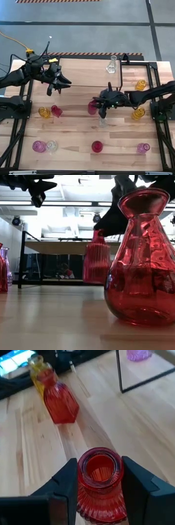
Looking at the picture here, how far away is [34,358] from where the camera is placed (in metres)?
0.34

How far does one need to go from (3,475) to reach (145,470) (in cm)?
30.5

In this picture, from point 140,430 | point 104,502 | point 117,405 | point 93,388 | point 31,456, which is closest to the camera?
point 104,502

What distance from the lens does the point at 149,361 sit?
0.41 metres

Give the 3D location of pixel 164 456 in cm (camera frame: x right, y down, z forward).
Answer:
(12.0, 2.9, 24.9)

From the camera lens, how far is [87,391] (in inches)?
15.88

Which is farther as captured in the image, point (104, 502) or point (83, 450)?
point (83, 450)

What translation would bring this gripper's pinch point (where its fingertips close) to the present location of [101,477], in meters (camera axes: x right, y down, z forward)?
(0.002, 0.008, -0.004)

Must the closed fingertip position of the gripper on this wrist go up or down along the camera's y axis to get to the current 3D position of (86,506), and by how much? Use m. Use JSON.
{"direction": "down", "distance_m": 0.033}

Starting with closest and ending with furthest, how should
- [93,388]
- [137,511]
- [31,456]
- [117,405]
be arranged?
[137,511], [31,456], [117,405], [93,388]

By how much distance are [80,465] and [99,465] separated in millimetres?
14

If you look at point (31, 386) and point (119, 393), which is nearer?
point (119, 393)

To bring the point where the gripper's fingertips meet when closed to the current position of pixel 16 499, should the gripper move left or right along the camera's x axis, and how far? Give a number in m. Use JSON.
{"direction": "left", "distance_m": 0.024}

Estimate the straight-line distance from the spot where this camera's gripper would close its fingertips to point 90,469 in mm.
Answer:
8

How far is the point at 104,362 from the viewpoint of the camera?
1.533ft

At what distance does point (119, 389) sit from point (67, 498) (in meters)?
0.35

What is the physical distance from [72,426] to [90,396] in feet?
0.32

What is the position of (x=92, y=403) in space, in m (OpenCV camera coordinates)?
(0.012, -0.080, 0.370)

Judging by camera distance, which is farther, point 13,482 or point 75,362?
point 75,362

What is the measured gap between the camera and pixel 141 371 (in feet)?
1.29

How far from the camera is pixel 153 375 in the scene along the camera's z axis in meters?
0.37

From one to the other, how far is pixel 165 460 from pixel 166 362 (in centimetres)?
27.1

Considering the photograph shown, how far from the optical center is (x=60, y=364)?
1.576 ft

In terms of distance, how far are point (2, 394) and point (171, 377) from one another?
1.559ft

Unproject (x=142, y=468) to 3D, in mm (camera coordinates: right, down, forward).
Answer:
(30, 17, 87)

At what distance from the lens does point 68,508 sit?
69 mm

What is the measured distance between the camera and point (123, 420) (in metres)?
0.32
